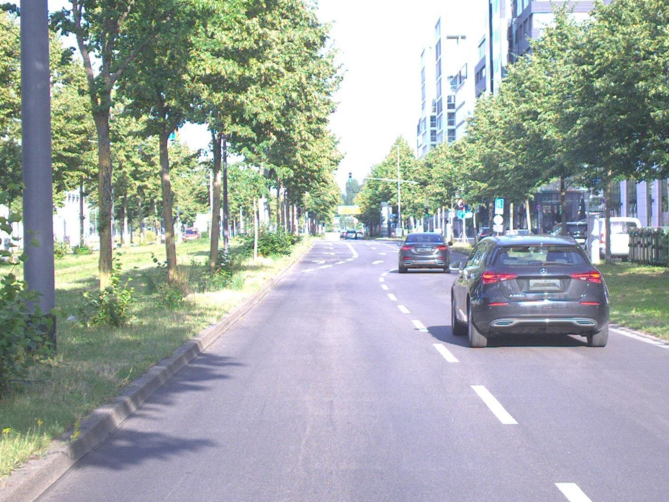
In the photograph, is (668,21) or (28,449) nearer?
(28,449)

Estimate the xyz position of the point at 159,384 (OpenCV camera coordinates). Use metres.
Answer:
(-1.60, 1.22, 14.97)

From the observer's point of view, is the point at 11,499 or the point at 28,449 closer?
the point at 11,499

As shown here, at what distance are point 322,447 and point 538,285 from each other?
8.54m

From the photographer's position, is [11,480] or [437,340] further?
[437,340]

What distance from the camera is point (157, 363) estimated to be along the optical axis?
1683 centimetres

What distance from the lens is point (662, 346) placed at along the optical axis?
70.9ft

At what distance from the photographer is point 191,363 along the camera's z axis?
17.4m

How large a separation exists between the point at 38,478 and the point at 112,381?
528 cm

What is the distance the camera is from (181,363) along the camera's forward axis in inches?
686

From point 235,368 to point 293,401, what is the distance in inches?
147

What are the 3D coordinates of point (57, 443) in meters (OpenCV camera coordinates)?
(-1.76, 1.22, 10.41)

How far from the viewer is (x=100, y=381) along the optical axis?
582 inches

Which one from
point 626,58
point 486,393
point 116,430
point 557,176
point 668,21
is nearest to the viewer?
point 116,430

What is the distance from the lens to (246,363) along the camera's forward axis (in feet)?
63.4

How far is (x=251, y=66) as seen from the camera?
3115 cm

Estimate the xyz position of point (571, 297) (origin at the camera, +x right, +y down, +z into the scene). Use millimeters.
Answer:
(2877, 564, 19727)

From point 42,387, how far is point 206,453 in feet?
6.45

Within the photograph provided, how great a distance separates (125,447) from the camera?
1154 cm

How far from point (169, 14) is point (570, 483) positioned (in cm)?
1632

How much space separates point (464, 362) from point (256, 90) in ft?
50.9

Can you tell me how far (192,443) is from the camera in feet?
39.6

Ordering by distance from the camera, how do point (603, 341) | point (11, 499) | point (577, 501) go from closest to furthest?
point (11, 499), point (577, 501), point (603, 341)
